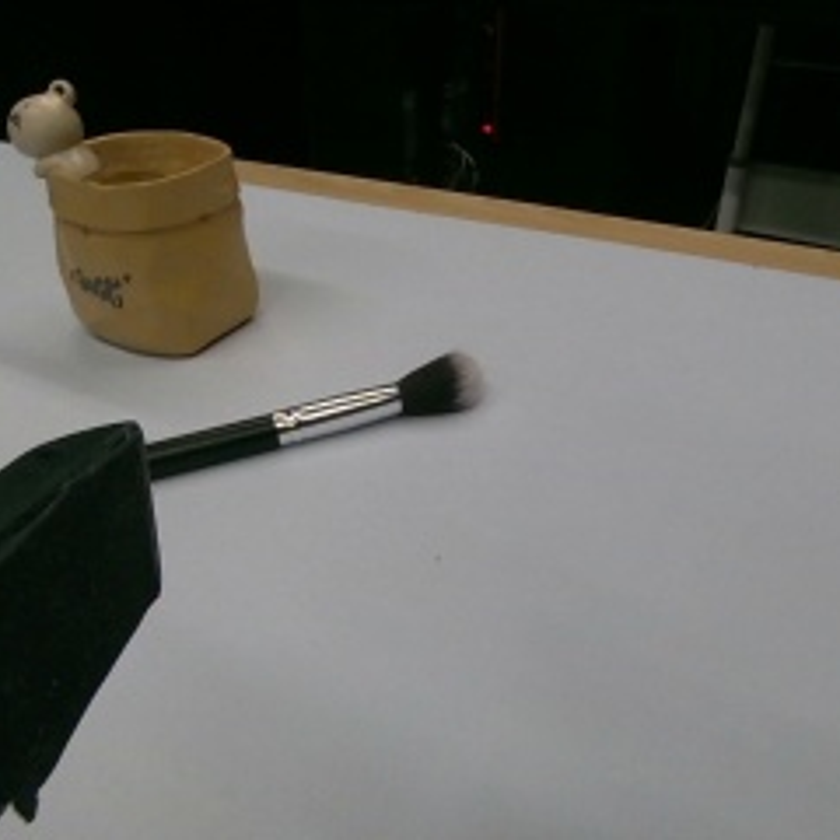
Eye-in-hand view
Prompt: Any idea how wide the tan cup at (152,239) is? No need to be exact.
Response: 0.08 m

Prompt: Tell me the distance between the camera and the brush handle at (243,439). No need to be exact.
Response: 0.26 m

